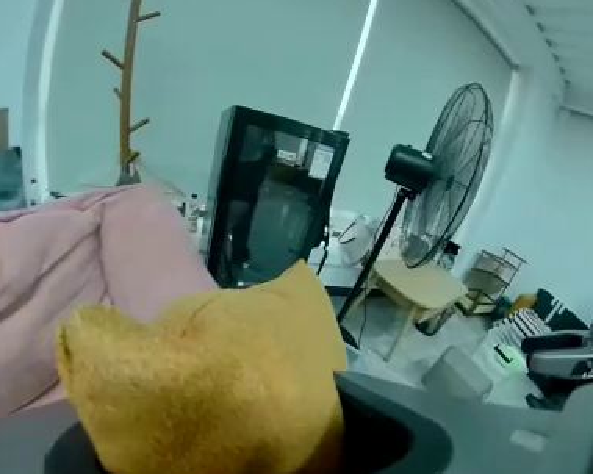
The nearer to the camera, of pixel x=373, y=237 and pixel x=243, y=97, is pixel x=243, y=97.
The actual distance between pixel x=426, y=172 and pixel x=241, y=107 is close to 71.9cm.
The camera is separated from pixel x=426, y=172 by 88.7cm.
